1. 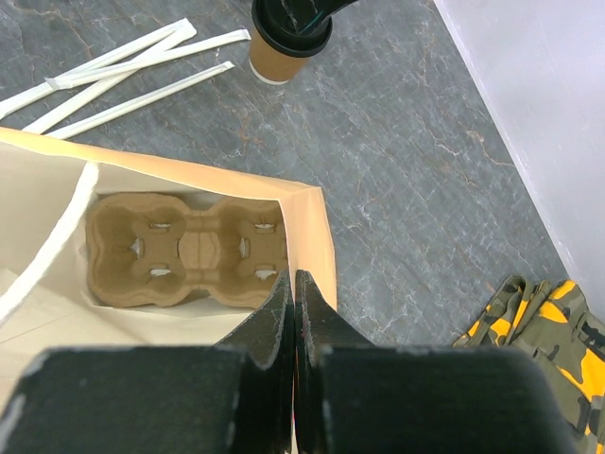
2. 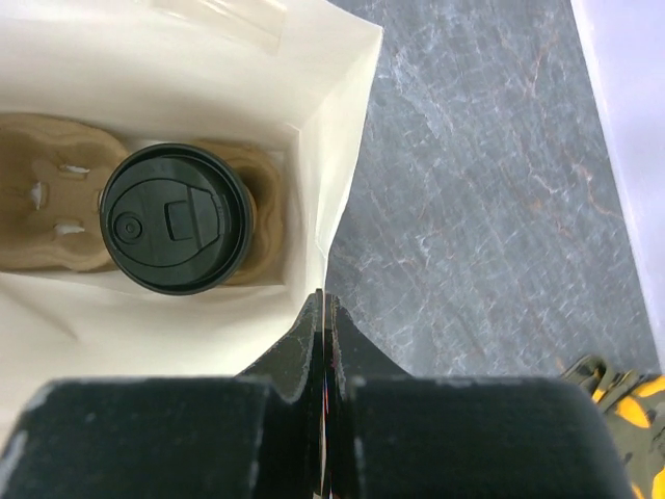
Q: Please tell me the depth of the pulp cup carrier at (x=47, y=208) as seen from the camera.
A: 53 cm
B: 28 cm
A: B
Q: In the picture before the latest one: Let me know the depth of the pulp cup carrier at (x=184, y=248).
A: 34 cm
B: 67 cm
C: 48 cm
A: A
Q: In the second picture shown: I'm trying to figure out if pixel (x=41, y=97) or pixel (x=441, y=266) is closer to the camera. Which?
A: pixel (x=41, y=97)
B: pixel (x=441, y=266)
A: A
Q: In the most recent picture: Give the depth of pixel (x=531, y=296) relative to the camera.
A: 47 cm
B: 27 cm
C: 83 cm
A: A
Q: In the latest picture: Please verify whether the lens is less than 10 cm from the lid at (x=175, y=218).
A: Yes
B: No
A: B
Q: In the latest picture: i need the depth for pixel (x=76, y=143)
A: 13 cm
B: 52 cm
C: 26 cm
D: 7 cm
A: C
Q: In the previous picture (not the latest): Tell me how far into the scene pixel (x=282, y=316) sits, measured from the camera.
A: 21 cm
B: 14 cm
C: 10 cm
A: C
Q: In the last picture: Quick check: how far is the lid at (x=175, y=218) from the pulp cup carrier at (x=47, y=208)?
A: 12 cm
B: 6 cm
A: A
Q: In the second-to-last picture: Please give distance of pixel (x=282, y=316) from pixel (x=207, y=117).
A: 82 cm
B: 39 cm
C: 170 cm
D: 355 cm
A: B
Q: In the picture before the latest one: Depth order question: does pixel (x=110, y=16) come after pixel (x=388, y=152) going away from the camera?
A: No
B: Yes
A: A
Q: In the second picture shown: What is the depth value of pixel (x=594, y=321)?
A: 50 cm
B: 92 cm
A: A
